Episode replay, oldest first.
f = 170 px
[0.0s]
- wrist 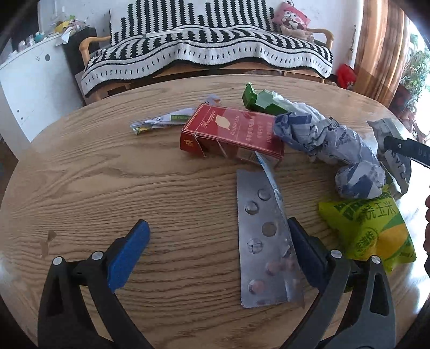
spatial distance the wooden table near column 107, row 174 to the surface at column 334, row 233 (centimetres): 21.8
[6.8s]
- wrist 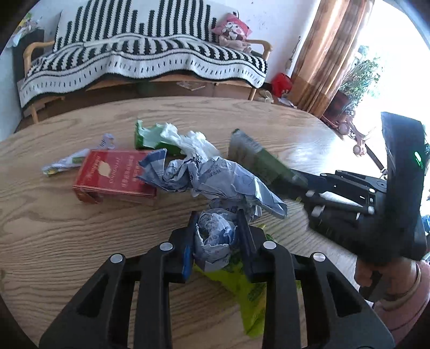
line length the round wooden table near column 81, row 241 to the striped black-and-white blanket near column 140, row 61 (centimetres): 84.0
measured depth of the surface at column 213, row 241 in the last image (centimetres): 9.3
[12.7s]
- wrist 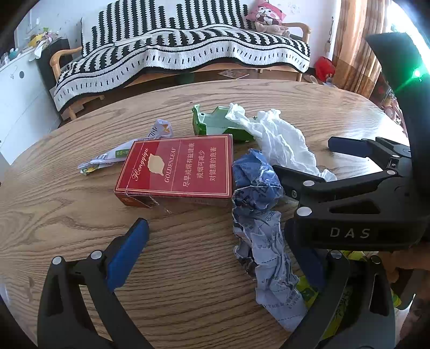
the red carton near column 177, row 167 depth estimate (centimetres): 11.5
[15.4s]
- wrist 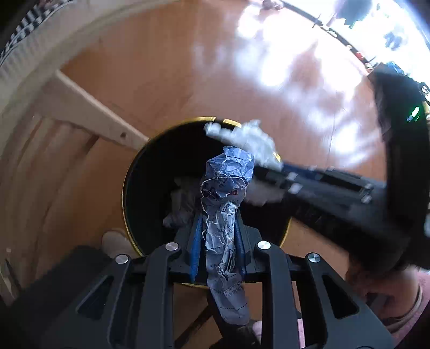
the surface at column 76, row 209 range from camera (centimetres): 30.2
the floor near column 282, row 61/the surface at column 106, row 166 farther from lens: floor near column 282, row 61
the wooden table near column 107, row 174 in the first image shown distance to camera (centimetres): 14.3
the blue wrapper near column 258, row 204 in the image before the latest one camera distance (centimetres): 9.3
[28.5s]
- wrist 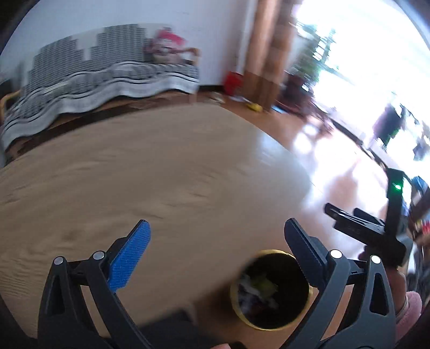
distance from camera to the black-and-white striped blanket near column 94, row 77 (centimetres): 72.5
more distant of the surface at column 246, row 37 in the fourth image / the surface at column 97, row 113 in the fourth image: surface at column 246, row 37 in the fourth image
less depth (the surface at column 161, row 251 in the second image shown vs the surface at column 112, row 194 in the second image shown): surface at column 161, row 251 in the second image shown
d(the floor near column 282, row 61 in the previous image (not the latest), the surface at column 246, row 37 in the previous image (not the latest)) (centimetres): 29.6
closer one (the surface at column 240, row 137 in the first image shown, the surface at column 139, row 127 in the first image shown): surface at column 240, row 137 in the first image shown
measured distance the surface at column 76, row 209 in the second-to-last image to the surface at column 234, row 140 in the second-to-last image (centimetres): 41.8
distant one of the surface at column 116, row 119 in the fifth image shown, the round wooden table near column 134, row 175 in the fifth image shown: surface at column 116, row 119 in the fifth image shown
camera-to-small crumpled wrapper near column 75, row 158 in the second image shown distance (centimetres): 14.0
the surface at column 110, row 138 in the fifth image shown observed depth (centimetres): 35.1
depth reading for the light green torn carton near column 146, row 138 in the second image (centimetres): 16.3
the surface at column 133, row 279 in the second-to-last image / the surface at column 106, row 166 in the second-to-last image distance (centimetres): 38.3
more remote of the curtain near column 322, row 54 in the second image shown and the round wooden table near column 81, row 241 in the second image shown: curtain
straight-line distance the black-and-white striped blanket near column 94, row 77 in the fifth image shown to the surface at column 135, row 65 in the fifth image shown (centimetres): 36.2
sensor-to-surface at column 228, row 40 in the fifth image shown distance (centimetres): 174.0
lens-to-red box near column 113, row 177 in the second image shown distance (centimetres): 12.9
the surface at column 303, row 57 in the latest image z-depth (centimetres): 179.2
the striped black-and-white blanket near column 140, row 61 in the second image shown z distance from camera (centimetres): 61.6
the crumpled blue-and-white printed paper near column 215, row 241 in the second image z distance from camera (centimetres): 9.3
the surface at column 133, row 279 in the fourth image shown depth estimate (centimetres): 5.8
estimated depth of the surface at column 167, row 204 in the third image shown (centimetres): 12.4
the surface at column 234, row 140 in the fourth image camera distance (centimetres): 15.5
